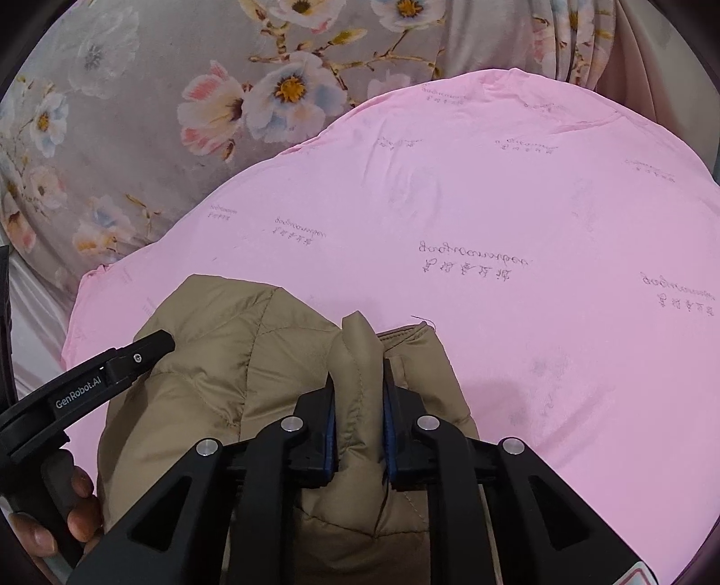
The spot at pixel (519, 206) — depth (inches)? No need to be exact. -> 9 in
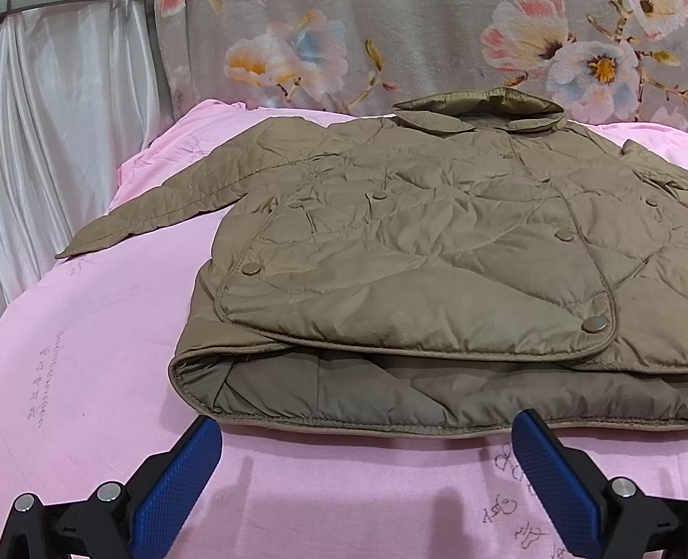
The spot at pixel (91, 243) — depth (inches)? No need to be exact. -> 15 in
